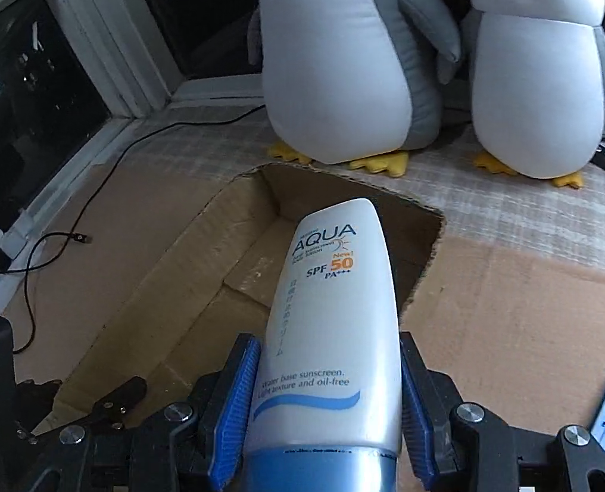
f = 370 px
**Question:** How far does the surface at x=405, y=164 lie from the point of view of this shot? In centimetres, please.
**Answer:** Roughly 32.9 centimetres.

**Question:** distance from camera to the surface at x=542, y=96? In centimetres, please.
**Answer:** Roughly 21.0 centimetres.

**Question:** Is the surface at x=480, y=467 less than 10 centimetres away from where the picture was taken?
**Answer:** Yep.

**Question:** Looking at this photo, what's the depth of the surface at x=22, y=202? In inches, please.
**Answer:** Roughly 19.3 inches.

